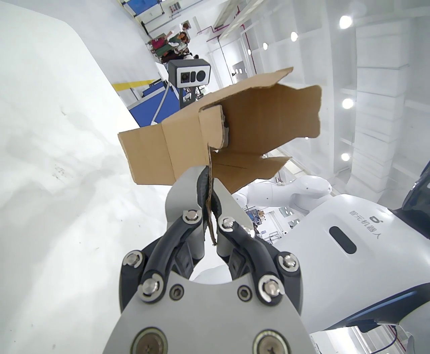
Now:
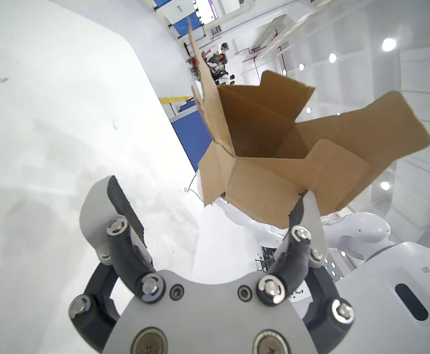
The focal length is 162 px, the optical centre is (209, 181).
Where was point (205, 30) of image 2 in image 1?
[163, 7]
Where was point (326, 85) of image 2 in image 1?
[289, 64]
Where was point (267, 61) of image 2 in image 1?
[231, 40]
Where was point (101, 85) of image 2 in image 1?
[47, 75]
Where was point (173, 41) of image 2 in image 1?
[129, 20]
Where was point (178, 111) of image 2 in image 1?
[141, 97]
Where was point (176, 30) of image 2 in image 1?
[131, 7]
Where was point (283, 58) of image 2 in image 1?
[247, 37]
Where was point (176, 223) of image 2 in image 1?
[142, 201]
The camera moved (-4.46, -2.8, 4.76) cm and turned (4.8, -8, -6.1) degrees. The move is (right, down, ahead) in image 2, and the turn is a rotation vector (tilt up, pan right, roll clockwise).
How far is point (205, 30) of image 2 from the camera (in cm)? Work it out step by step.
In image 1: (163, 7)
Lens distortion: too large to triangulate
Estimated depth ≈ 511.6 cm
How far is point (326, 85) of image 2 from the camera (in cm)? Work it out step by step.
In image 1: (289, 64)
Lens distortion: too large to triangulate
Estimated depth ≈ 469.4 cm
